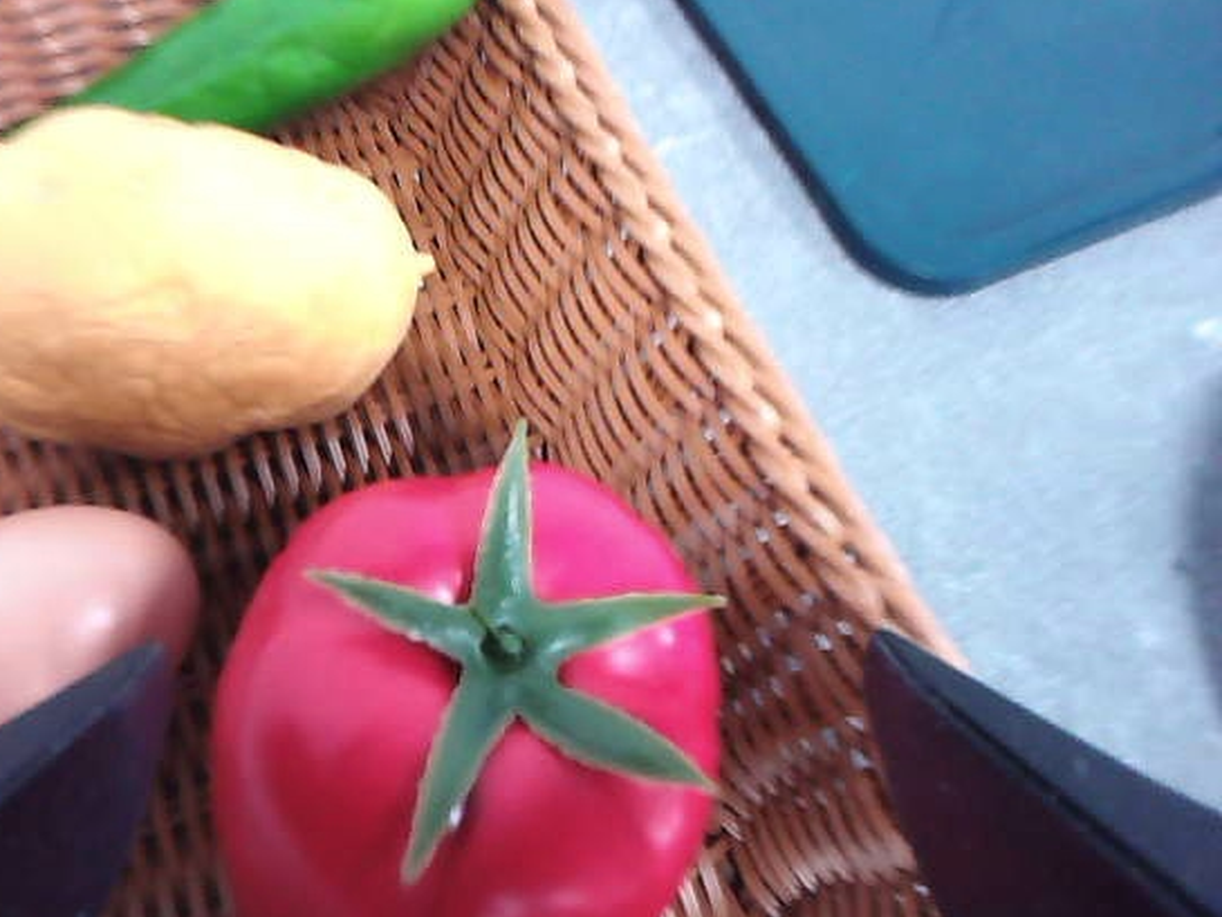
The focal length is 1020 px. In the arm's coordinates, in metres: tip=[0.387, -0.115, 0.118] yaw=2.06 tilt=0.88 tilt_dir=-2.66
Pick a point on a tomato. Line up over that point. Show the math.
Tomato: at (471, 714)
Where the gripper would land: (528, 697)
Offset right in the picture ≈ -0.008 m
Offset up in the picture ≈ -0.002 m
Picture right, in the arm's axes = (cos(yaw), sin(yaw)) = (cos(2.06), sin(2.06)) = (-0.470, 0.883)
Picture up, in the arm's axes = (-sin(yaw), cos(yaw)) = (-0.883, -0.470)
Move = offset right · picture right + offset up · picture up = -0.008 · (-0.470, 0.883) + (-0.002) · (-0.883, -0.470) = (0.006, -0.006) m
Target = tip + move = (0.387, -0.115) + (0.006, -0.006) = (0.393, -0.121) m
Distance to move = √(0.006² + (-0.006)²) = 0.008 m
Already lined up (within 0.02 m)? 0.008 < 0.02, so yes
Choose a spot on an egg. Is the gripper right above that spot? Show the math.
Egg: at (1, 622)
Where the gripper would land: (528, 697)
Offset right in the picture ≈ -0.086 m
Offset up in the picture ≈ 0.020 m
Picture right, in the arm's axes = (cos(yaw), sin(yaw)) = (cos(2.06), sin(2.06)) = (-0.470, 0.883)
Picture up, in the arm's axes = (-sin(yaw), cos(yaw)) = (-0.883, -0.470)
Move = offset right · picture right + offset up · picture up = -0.086 · (-0.470, 0.883) + 0.020 · (-0.883, -0.470) = (0.023, -0.085) m
Target = tip + move = (0.387, -0.115) + (0.023, -0.085) = (0.410, -0.200) m
Distance to move = √(0.023² + (-0.085)²) = 0.088 m
Lined up (within 0.02 m)? 0.088 ≥ 0.02, so no
